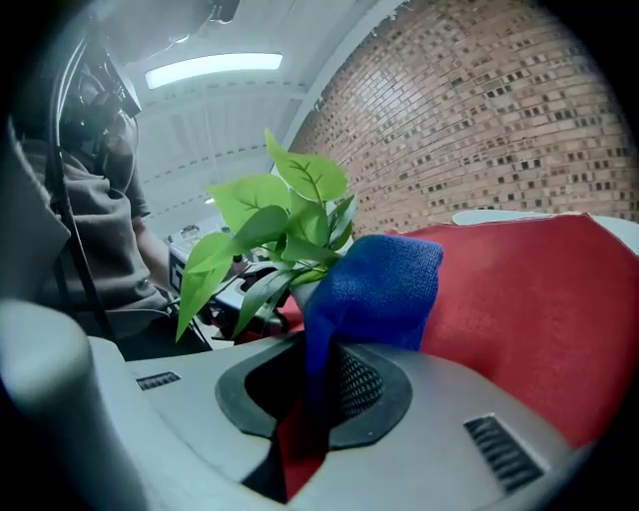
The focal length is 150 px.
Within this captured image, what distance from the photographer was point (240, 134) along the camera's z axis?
2.401 meters

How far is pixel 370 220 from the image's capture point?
1880 millimetres

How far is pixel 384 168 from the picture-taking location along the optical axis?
1397 millimetres

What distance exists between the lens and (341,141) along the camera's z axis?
66.53 inches

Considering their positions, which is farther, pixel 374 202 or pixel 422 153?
pixel 374 202

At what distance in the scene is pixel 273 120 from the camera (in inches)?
93.89

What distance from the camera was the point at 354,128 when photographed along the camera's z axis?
1442mm

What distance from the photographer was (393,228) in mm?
1629

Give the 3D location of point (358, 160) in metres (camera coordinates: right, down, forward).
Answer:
(0.524, -1.165, 1.626)

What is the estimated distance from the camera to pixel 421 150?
3.291ft

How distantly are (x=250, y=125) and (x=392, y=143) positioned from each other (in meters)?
2.734

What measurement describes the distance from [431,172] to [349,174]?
3.456ft

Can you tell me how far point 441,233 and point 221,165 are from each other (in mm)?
4498

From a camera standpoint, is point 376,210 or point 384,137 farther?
point 376,210

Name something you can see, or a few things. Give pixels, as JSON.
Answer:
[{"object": "blue cloth", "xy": [378, 286]}]

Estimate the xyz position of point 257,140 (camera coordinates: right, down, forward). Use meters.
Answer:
(-1.341, -2.643, 2.833)

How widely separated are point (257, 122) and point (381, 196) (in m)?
2.790

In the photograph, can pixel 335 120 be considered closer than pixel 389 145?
No
